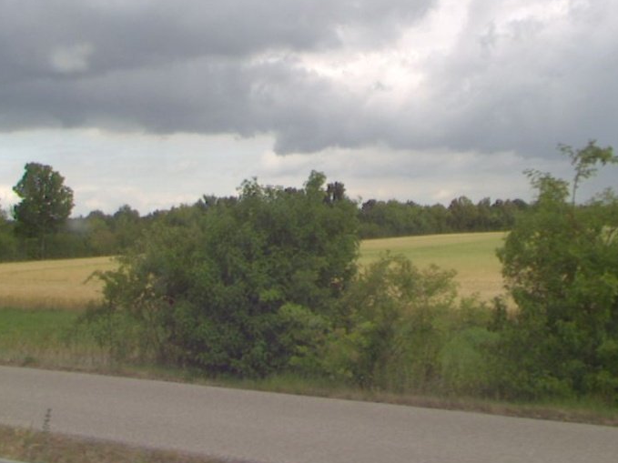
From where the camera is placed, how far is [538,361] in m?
8.88

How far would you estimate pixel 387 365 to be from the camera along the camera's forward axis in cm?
1032

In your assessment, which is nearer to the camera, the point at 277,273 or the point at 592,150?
the point at 592,150

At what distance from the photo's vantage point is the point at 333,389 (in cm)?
936

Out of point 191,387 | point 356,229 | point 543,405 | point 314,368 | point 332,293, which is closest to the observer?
point 543,405

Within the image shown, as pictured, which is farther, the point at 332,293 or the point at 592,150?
the point at 332,293

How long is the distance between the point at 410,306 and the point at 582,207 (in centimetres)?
233

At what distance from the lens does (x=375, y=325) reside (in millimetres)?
10396

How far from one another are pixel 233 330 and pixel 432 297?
7.79ft

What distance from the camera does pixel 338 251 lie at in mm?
11019

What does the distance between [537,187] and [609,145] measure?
78 cm

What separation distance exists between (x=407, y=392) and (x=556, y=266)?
203 cm

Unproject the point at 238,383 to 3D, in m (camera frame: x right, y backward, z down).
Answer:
(-0.82, -10.26, 1.69)

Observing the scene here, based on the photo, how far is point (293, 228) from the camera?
1073 centimetres

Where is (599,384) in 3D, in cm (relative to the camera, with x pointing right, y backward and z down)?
(273, -846, 139)

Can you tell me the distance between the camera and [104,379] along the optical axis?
996 centimetres

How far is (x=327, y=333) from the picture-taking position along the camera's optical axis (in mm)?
10671

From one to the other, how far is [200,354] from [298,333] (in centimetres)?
131

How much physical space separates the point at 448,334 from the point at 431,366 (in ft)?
1.43

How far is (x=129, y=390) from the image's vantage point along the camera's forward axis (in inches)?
361

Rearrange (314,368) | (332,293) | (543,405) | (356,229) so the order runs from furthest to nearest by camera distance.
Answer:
(356,229) → (332,293) → (314,368) → (543,405)

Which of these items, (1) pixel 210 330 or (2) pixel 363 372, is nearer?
(2) pixel 363 372

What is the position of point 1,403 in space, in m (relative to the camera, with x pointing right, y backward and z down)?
(-2.94, -8.47, 1.58)
